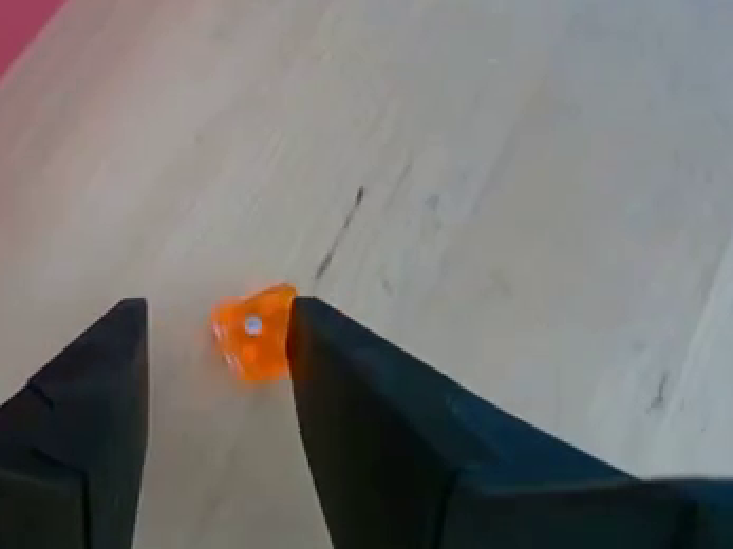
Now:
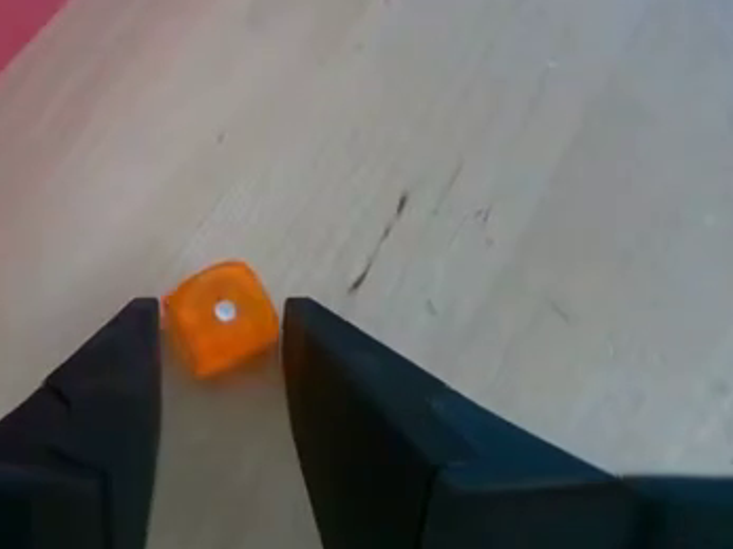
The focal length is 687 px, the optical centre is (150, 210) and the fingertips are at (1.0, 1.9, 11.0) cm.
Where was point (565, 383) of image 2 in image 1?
[506, 345]
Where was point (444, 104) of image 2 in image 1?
[396, 103]
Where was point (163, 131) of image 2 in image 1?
[144, 138]
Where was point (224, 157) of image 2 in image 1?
[202, 157]
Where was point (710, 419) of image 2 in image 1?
[628, 374]
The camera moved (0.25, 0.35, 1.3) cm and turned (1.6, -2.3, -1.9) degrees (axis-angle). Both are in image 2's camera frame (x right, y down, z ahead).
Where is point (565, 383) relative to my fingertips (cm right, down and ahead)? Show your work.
Same point in image 1: (506, 345)
Lens distortion: small
Corrected for the turn = (506, 345) rotated by (-1.6, 2.3, 1.9) degrees = (539, 381)
Shift in x = 539 - 565 = -26 px
Pixels from centre = 539 - 150 = 389 px
Depth = (focal length × move right - pixels from centre × move ahead) / shift = (687 × 0.25 - 389 × 1.3) / (-26) = (171.75 - 505.7) / (-26) = -333.95 / (-26) = 12.8 cm
Right of the camera = (x - centre x) × depth / focal length = (565 - 150) × 12.8 / 687 = 7.7 cm
Down from the camera = (y - centre y) × depth / focal length = (383 - 210) × 12.8 / 687 = 3.2 cm
Offset = (right, down, depth) - fingertips = (7.7, 3.2, 12.8) - (1.0, 1.9, 11.0) = (6.7, 1.3, 1.8) cm
Between the fingers? no
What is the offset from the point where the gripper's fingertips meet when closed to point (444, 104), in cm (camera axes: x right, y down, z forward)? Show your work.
Same point in image 1: (396, 103)
Lens distortion: small
Corrected for the turn = (396, 103) rotated by (-1.6, 2.3, 1.9) degrees = (430, 130)
Shift in y = 130 - 104 = 26 px
Pixels from centre = 130 - 210 = -80 px
Depth = (focal length × move down - pixels from centre × move ahead) / shift = (687 × 0.35 - (-80) × 1.3) / 26 = (240.45 - (-104)) / 26 = 344.45 / 26 = 13.2 cm
Right of the camera = (x - centre x) × depth / focal length = (444 - 150) × 13.2 / 687 = 5.6 cm
Down from the camera = (y - centre y) × depth / focal length = (104 - 210) × 13.2 / 687 = -2.0 cm
Offset = (right, down, depth) - fingertips = (5.6, -2.0, 13.2) - (1.0, 1.9, 11.0) = (4.6, -3.9, 2.2) cm
Between the fingers? no
